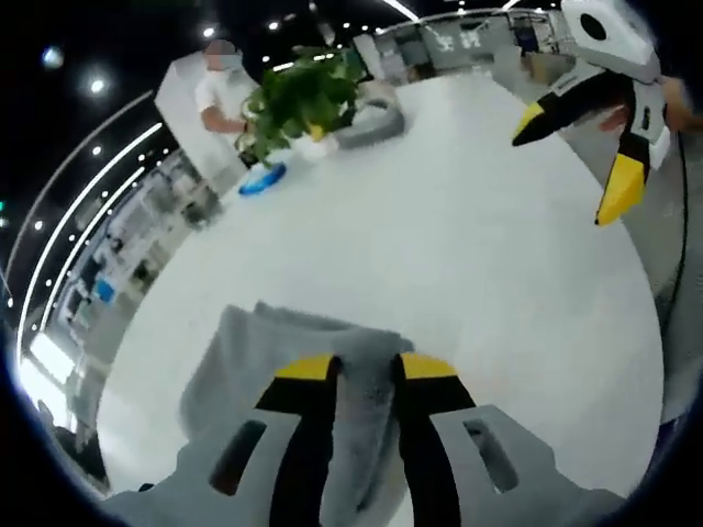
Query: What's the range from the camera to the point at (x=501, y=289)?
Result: About 6.6 in
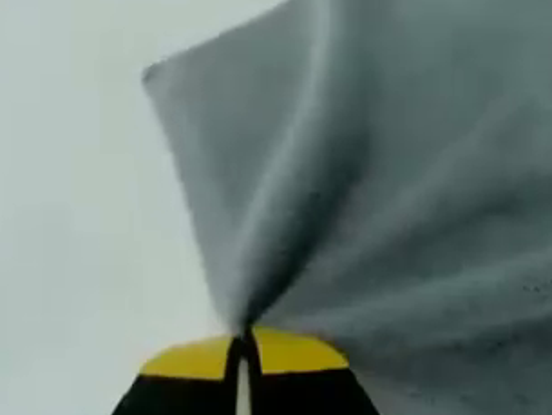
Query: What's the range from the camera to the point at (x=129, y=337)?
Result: About 5.7 in
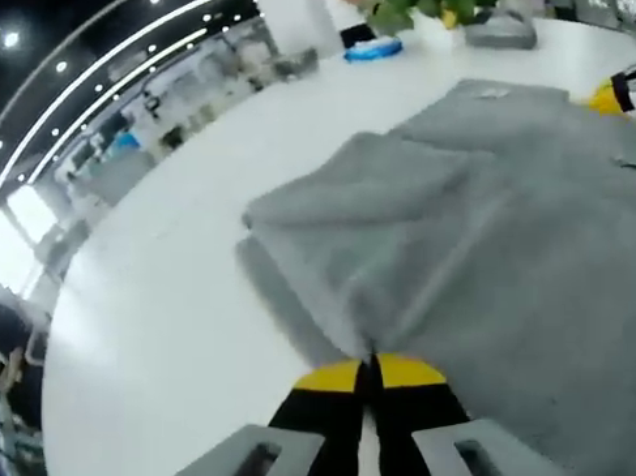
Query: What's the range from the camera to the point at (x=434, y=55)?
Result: About 19.8 in
